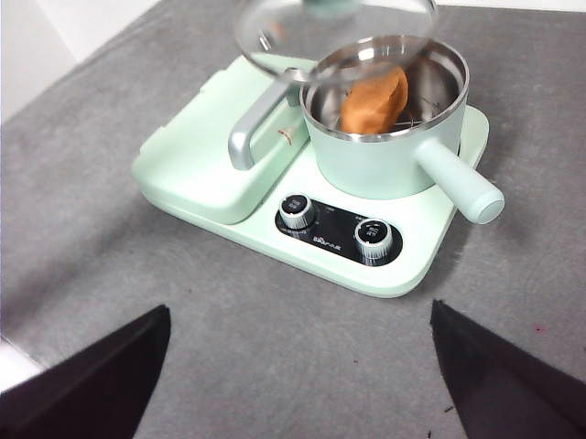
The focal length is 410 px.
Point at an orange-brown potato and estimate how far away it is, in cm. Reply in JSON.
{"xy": [373, 105], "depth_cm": 39.6}
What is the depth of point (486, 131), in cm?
44.8
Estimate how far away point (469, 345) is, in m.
0.10
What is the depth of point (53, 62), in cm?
142.7
